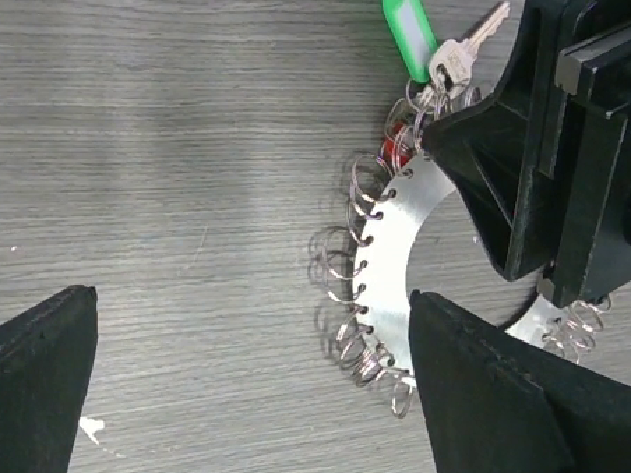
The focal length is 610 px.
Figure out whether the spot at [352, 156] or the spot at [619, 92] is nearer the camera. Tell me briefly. Closer: the spot at [619, 92]
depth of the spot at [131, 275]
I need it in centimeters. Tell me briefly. Approximately 24.1 cm.
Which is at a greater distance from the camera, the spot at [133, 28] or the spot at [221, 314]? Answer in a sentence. The spot at [221, 314] is the farther one.
